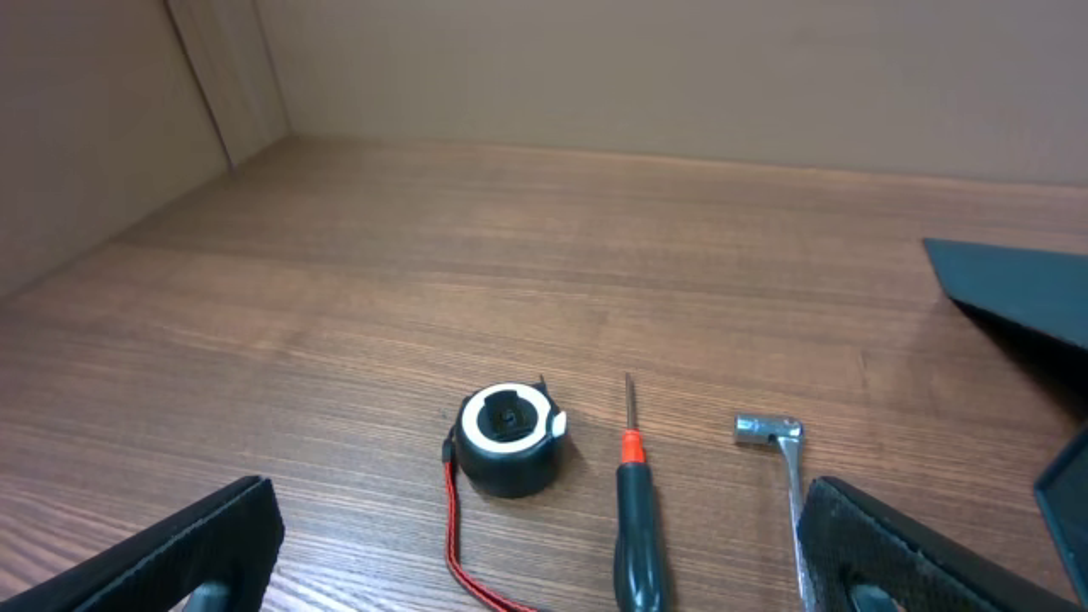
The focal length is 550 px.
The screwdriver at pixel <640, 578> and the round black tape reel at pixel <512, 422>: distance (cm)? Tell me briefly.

~9.1 cm

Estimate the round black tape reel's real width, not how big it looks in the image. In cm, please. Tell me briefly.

Around 5.2 cm, I'd say.

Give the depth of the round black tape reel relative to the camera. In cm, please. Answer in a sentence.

It's 27.0 cm away.

